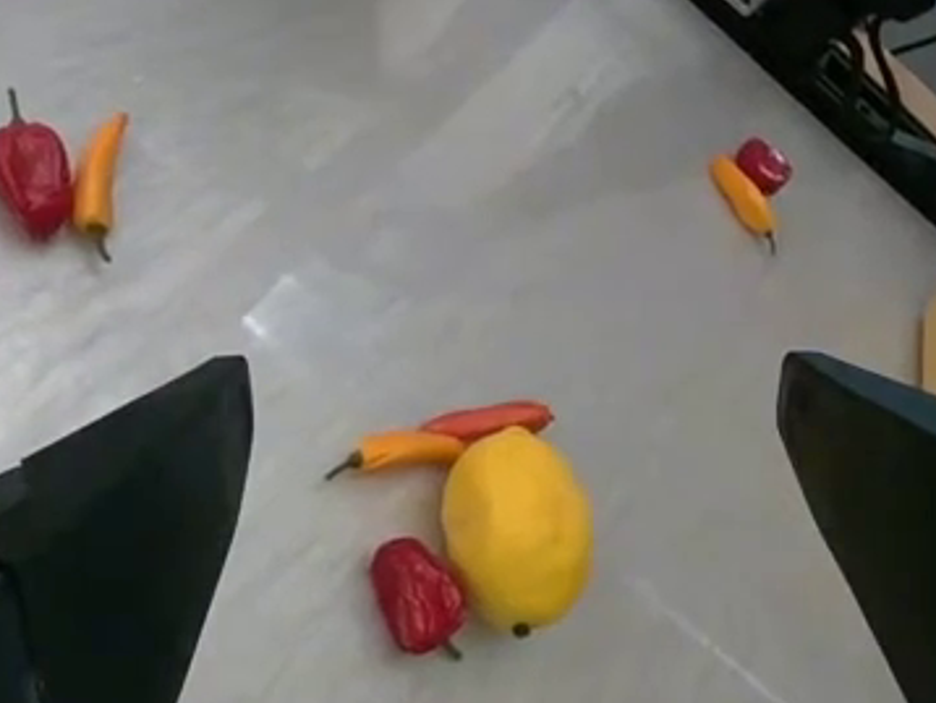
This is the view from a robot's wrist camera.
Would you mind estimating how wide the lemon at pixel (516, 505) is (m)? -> The real width of the lemon at pixel (516, 505) is roughly 0.052 m.
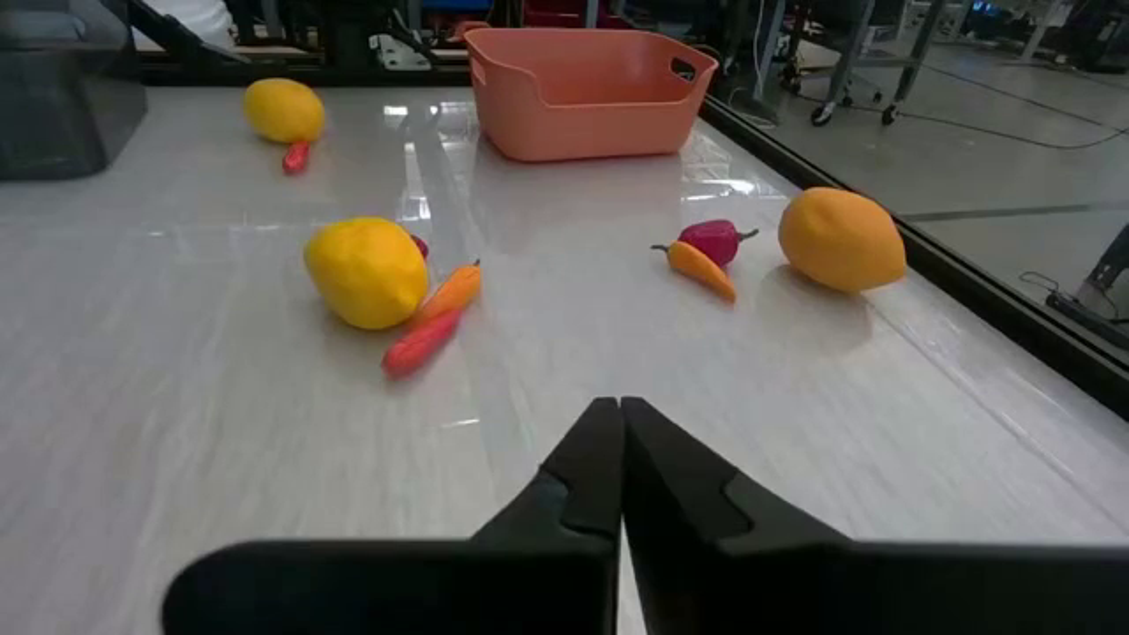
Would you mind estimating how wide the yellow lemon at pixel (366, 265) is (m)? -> The real width of the yellow lemon at pixel (366, 265) is roughly 0.050 m.
